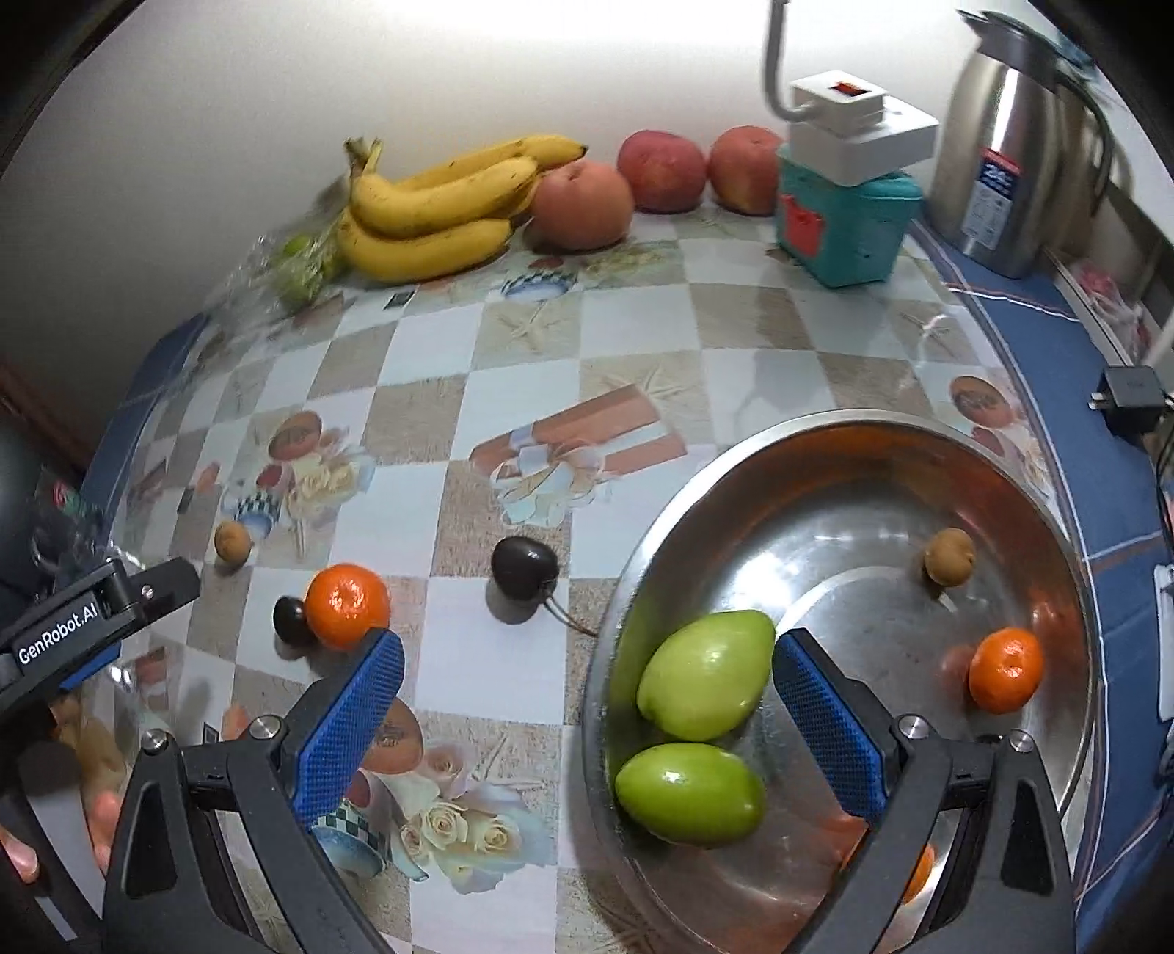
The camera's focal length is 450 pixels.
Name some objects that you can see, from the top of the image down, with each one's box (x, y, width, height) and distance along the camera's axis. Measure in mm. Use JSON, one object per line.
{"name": "red peach", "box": [708, 125, 75, 91], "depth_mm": 250}
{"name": "red peach", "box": [616, 130, 91, 83], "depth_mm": 263}
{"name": "yellow banana bunch", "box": [394, 134, 193, 56], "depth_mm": 267}
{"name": "yellow banana bunch", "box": [350, 141, 187, 97], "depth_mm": 266}
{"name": "teal plastic box", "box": [776, 147, 146, 141], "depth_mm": 201}
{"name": "clear plastic bag", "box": [203, 178, 143, 160], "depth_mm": 299}
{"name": "yellow banana bunch", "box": [336, 208, 175, 76], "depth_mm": 281}
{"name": "green fruit", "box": [280, 233, 34, 25], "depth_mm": 355}
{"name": "green fruit", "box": [321, 241, 28, 41], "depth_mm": 330}
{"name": "large metal bowl", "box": [583, 411, 510, 543], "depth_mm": 175}
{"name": "small brown fruit", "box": [214, 521, 38, 48], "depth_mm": 207}
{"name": "small brown fruit", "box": [924, 528, 51, 59], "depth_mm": 139}
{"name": "dark cherry", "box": [273, 596, 43, 52], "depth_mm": 178}
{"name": "green fruit", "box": [637, 610, 138, 132], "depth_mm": 129}
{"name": "green fruit", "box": [615, 743, 150, 105], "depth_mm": 110}

